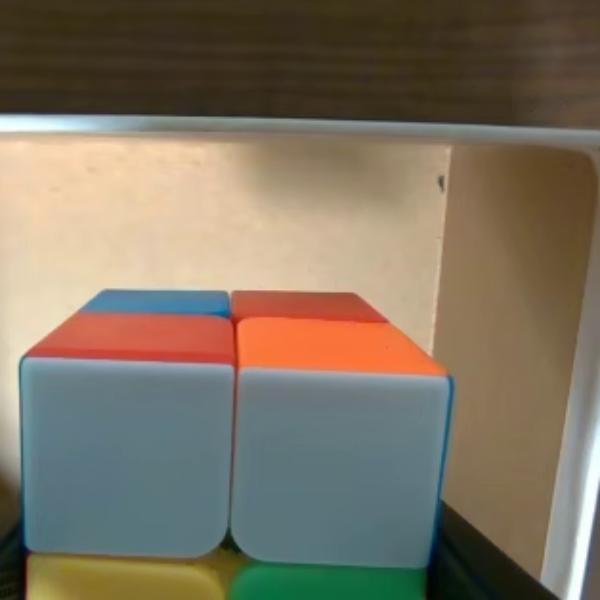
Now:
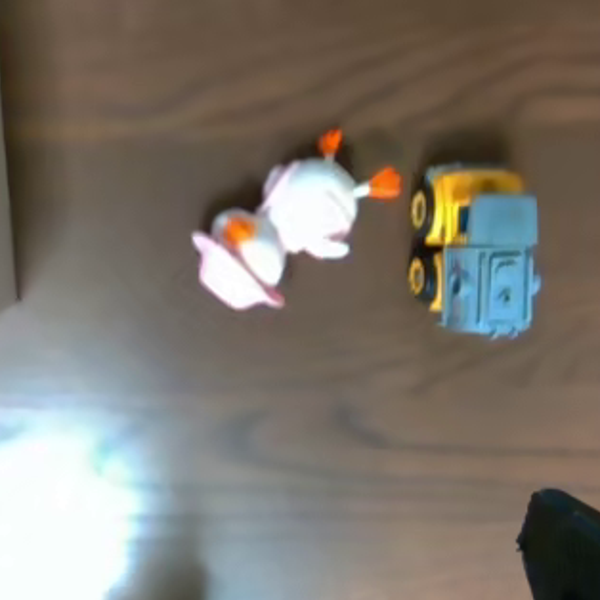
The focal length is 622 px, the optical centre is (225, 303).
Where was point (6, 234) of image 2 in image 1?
hidden
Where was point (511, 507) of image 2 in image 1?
out of view
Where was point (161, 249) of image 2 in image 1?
out of view
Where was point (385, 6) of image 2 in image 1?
out of view
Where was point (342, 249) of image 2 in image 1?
out of view
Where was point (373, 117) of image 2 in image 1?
out of view
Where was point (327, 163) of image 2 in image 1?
out of view
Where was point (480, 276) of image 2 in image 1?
out of view
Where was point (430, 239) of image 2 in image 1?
out of view
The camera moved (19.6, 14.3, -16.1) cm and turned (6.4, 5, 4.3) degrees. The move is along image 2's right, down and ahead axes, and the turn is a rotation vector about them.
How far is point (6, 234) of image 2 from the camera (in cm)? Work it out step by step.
In image 1: hidden, so can't triangulate
Depth by eye ~ 38.2 cm
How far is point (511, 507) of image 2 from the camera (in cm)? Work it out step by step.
In image 1: out of view, so can't triangulate
Depth by eye ~ 43.6 cm
